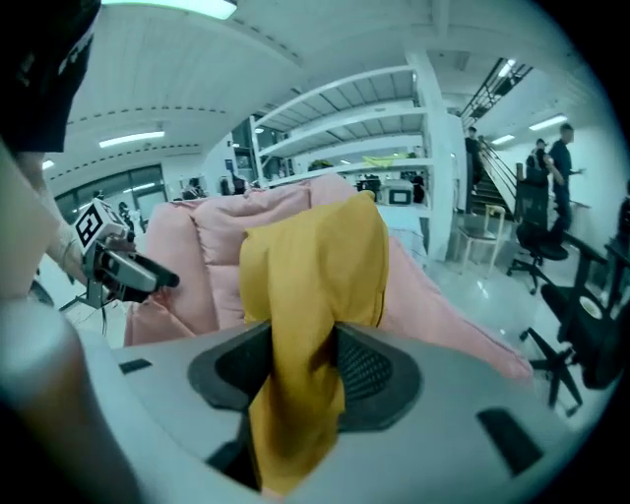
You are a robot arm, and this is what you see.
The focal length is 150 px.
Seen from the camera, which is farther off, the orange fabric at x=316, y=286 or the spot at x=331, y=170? The spot at x=331, y=170 is farther.
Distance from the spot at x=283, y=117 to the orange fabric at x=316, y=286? It comes to 217.0 cm.
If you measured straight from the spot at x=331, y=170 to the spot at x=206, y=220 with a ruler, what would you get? Approximately 127.8 cm.
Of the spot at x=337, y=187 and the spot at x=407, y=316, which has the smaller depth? It's the spot at x=407, y=316.
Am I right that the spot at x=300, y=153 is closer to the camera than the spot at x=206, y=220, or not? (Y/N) N
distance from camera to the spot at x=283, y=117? Somewhere near 145.5 cm.
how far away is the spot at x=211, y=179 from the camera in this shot Around 373.4 cm.
